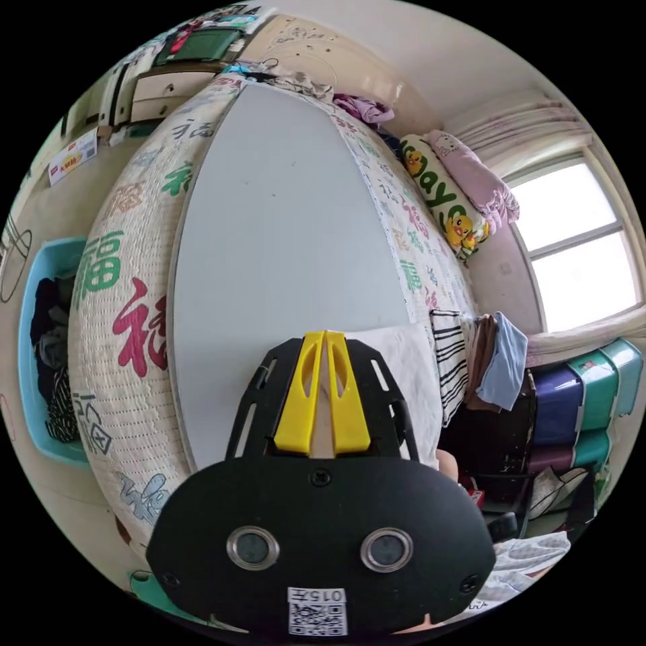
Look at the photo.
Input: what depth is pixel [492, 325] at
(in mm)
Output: 539
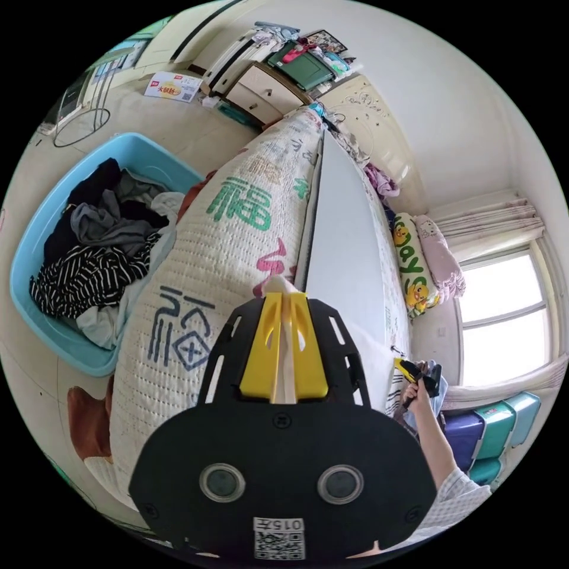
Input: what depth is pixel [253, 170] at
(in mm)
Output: 222
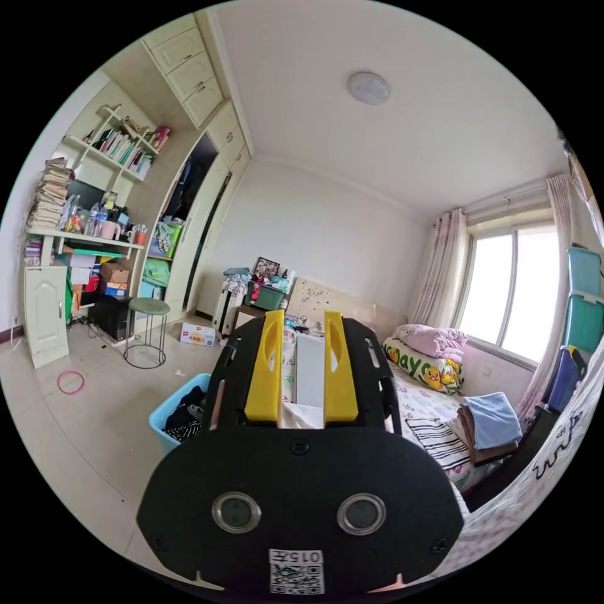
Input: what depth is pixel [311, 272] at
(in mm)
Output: 2254
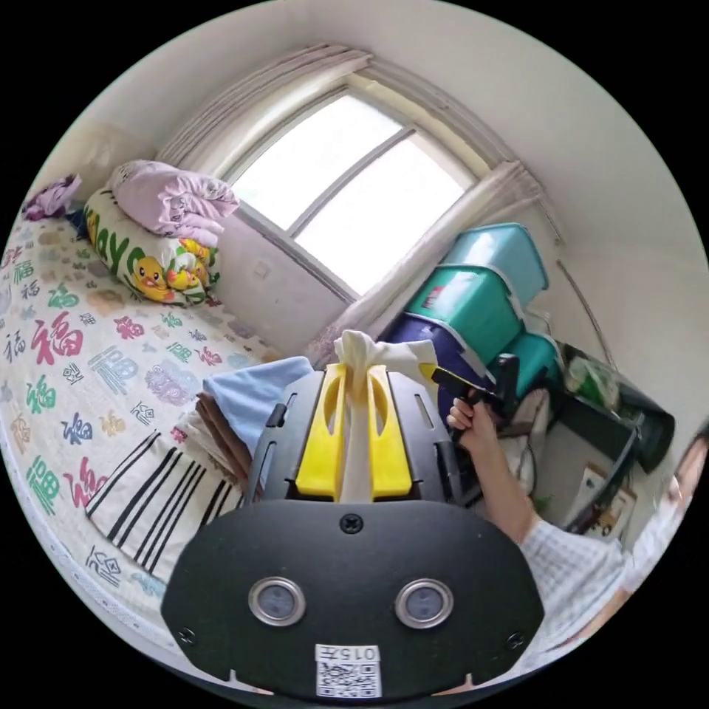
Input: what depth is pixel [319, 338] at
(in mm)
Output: 1007
